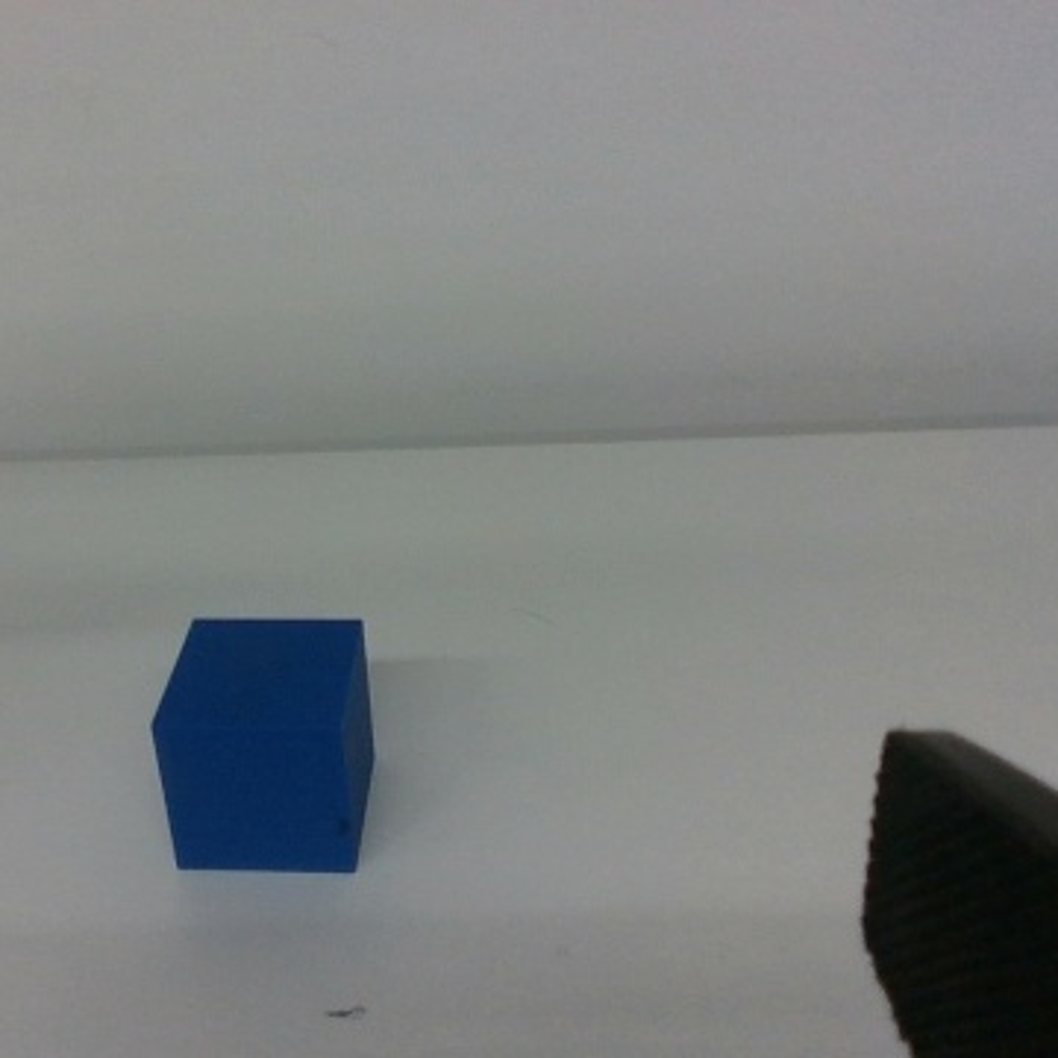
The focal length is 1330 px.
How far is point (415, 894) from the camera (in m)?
0.354
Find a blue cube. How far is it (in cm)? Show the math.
Position in the image: (265, 745)
Opposite edges: (263, 621), (263, 871)
Span in the image = 871 - 621 = 250 px
Physical span ≈ 6.8 cm
Distance from the camera = focal length * physical span / span in the image = 1330 * 6.8 / 250 = 36.2 cm
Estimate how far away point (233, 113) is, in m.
0.585
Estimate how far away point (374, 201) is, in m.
0.604
